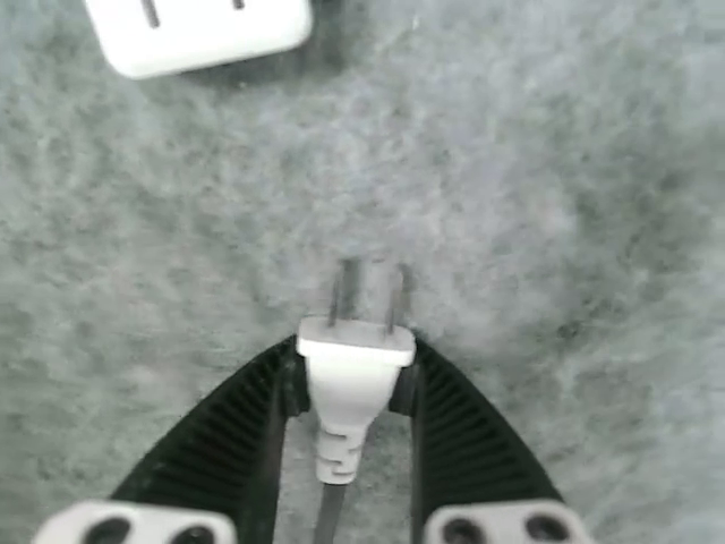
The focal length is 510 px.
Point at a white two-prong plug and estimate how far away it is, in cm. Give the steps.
Location: (356, 359)
Opposite edges: (308, 383), (401, 369)
Size in the image = sqrt((401 - 308)^2 + (383 - 369)^2) = 94 px
Real size ≈ 2.1 cm
Distance = focal length * real size / size in the image = 510 * 2.1 / 94 = 11.4 cm
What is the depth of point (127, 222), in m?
0.104
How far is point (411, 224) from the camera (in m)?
0.106
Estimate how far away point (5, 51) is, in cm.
8.9
